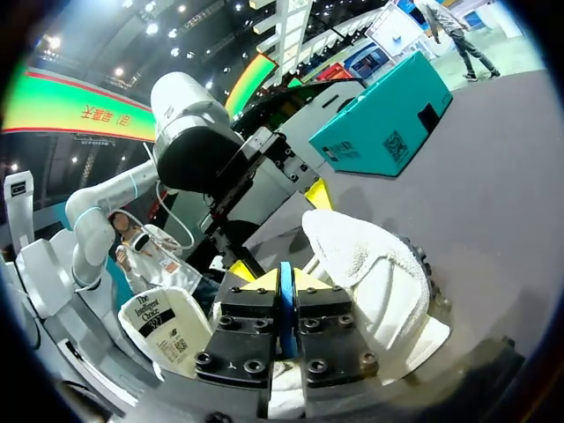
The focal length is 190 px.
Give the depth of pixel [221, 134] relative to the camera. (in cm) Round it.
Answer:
15cm
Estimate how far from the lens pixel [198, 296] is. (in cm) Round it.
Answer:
119cm
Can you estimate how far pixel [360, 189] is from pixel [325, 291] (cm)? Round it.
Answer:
32cm
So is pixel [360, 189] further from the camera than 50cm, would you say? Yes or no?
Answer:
no
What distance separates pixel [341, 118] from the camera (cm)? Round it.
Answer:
29cm
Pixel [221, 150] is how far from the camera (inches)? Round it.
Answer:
6in
